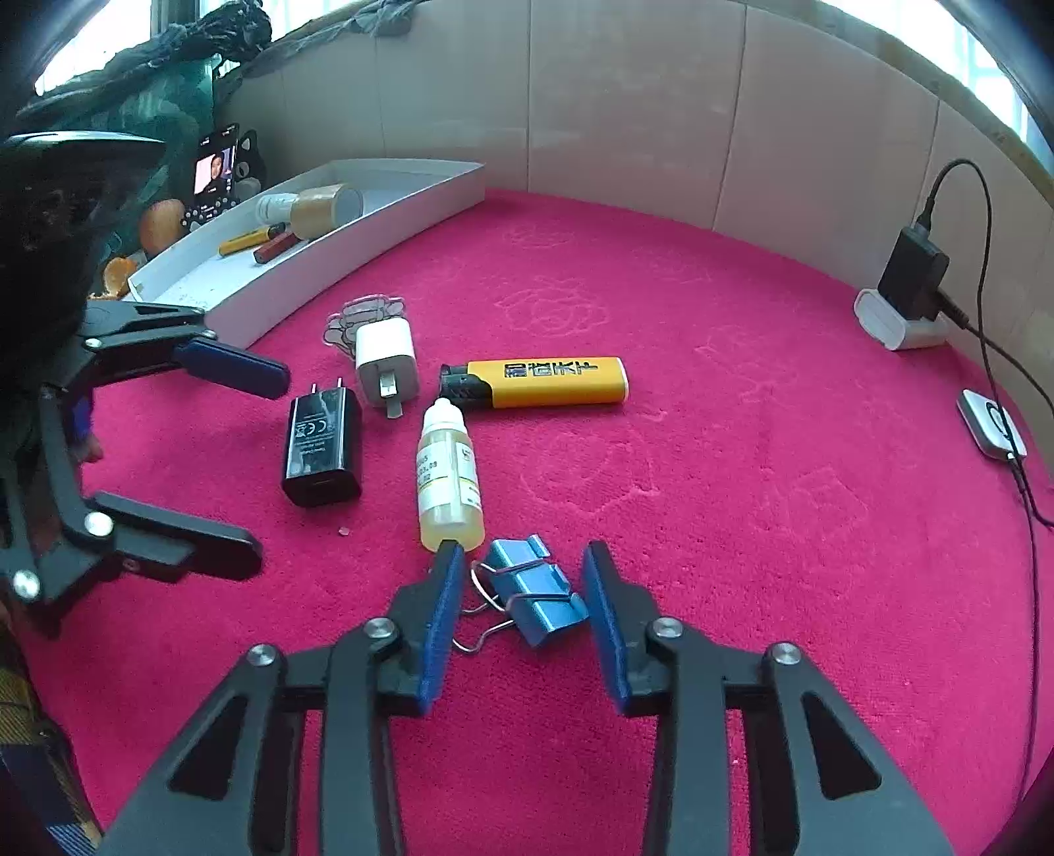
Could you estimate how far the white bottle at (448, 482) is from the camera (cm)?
12.5 centimeters

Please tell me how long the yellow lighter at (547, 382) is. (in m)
0.078 meters

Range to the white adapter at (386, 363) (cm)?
15.6 centimeters

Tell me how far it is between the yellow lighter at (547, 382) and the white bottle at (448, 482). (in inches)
2.5 inches

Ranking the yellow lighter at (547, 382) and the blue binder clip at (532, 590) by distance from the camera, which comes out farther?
the yellow lighter

